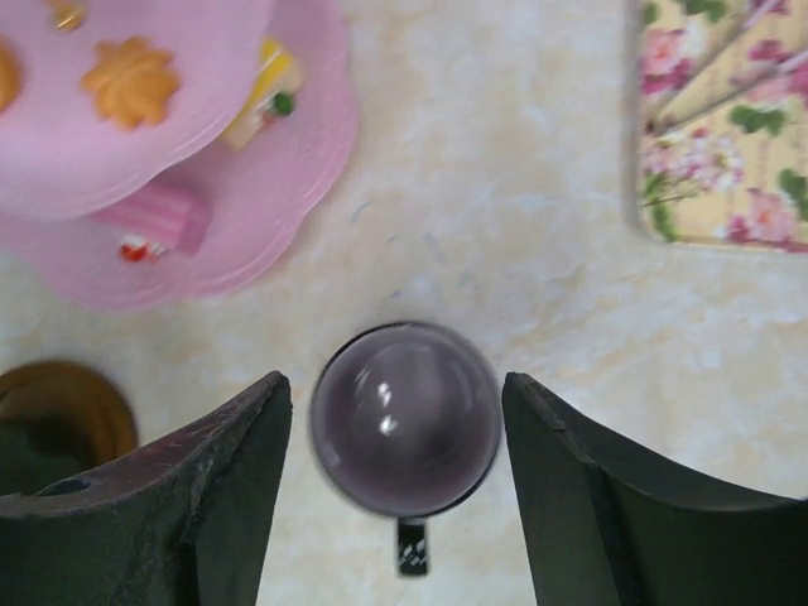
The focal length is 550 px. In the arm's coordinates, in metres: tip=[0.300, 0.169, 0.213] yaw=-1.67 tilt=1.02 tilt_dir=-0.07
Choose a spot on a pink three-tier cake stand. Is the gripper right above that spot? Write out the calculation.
Pink three-tier cake stand: at (51, 177)
Spot straight below the gripper: (417, 385)
Offset right in the picture ~ -0.160 m
Offset up in the picture ~ 0.090 m
Picture right, in the arm's axes = (cos(yaw), sin(yaw)) = (cos(-1.67), sin(-1.67)) = (-0.099, -0.995)
Picture up, in the arm's axes = (-sin(yaw), cos(yaw)) = (0.995, -0.099)
Move = offset right * picture right + offset up * picture up = -0.160 * (-0.099, -0.995) + 0.090 * (0.995, -0.099) = (0.105, 0.150) m
New position = tip + move = (0.300, 0.169) + (0.105, 0.150) = (0.405, 0.319) m
Length of the move = sqrt(0.105**2 + 0.150**2) = 0.183 m
Lined up (within 0.02 m)? 0.183 >= 0.02, so no
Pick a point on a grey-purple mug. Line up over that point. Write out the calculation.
Grey-purple mug: at (404, 404)
Spot straight below the gripper: (417, 385)
Offset right in the picture ~ -0.008 m
Offset up in the picture ~ -0.012 m
Picture right, in the arm's axes = (cos(yaw), sin(yaw)) = (cos(-1.67), sin(-1.67)) = (-0.099, -0.995)
Picture up, in the arm's axes = (-sin(yaw), cos(yaw)) = (0.995, -0.099)
Move = offset right * picture right + offset up * picture up = -0.008 * (-0.099, -0.995) + (-0.012) * (0.995, -0.099) = (-0.011, 0.009) m
New position = tip + move = (0.300, 0.169) + (-0.011, 0.009) = (0.289, 0.178) m
Length of the move = sqrt((-0.011)**2 + 0.009**2) = 0.014 m
Already lined up (within 0.02 m)? 0.014 < 0.02, so yes
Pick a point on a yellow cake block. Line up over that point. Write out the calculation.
Yellow cake block: at (278, 66)
Spot straight below the gripper: (417, 385)
Offset right in the picture ~ -0.084 m
Offset up in the picture ~ 0.192 m
Picture right, in the arm's axes = (cos(yaw), sin(yaw)) = (cos(-1.67), sin(-1.67)) = (-0.099, -0.995)
Picture up, in the arm's axes = (-sin(yaw), cos(yaw)) = (0.995, -0.099)
Move = offset right * picture right + offset up * picture up = -0.084 * (-0.099, -0.995) + 0.192 * (0.995, -0.099) = (0.199, 0.065) m
New position = tip + move = (0.300, 0.169) + (0.199, 0.065) = (0.499, 0.234) m
Length of the move = sqrt(0.199**2 + 0.065**2) = 0.209 m
Already lined up (within 0.02 m)? 0.209 >= 0.02, so no
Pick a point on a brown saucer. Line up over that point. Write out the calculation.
Brown saucer: at (54, 388)
Spot straight below the gripper: (417, 385)
Offset right in the picture ~ -0.225 m
Offset up in the picture ~ -0.003 m
Picture right, in the arm's axes = (cos(yaw), sin(yaw)) = (cos(-1.67), sin(-1.67)) = (-0.099, -0.995)
Picture up, in the arm's axes = (-sin(yaw), cos(yaw)) = (0.995, -0.099)
Move = offset right * picture right + offset up * picture up = -0.225 * (-0.099, -0.995) + (-0.003) * (0.995, -0.099) = (0.019, 0.224) m
New position = tip + move = (0.300, 0.169) + (0.019, 0.224) = (0.319, 0.393) m
Length of the move = sqrt(0.019**2 + 0.224**2) = 0.225 m
Already lined up (within 0.02 m)? 0.225 >= 0.02, so no
